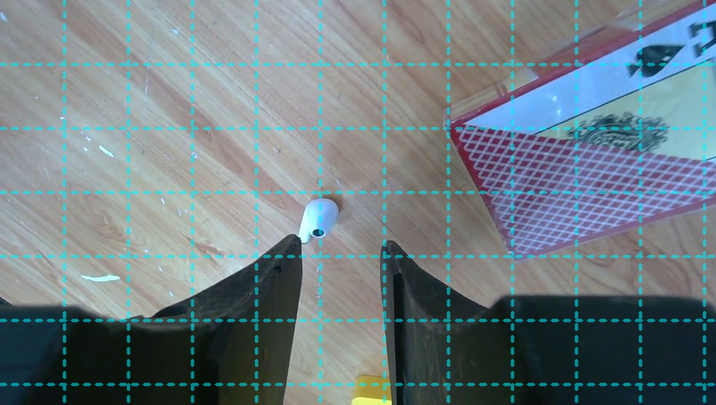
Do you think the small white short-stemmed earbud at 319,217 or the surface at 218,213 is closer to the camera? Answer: The small white short-stemmed earbud at 319,217
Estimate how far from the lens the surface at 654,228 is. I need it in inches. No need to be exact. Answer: 6 in
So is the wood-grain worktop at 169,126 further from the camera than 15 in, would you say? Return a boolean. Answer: False
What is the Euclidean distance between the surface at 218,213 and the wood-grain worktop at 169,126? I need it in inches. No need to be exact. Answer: 2 in
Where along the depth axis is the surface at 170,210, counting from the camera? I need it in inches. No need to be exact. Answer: 8 in
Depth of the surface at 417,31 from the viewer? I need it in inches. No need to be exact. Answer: 5 in
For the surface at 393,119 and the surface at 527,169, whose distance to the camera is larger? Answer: The surface at 393,119
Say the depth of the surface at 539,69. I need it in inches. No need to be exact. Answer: 5 in
